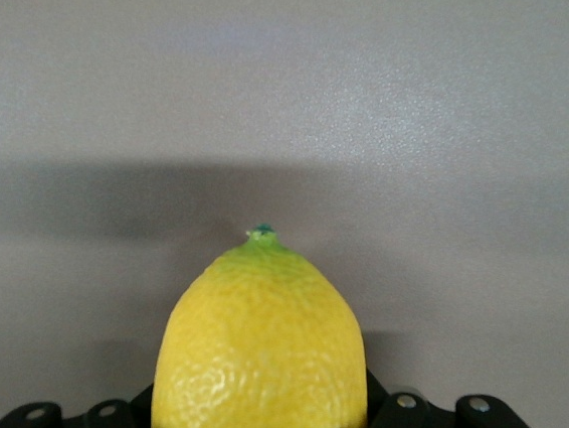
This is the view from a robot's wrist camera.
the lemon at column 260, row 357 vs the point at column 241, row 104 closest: the lemon at column 260, row 357
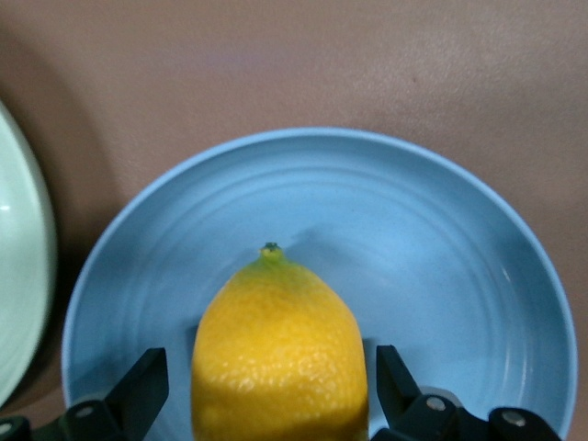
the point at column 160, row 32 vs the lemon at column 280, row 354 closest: the lemon at column 280, row 354
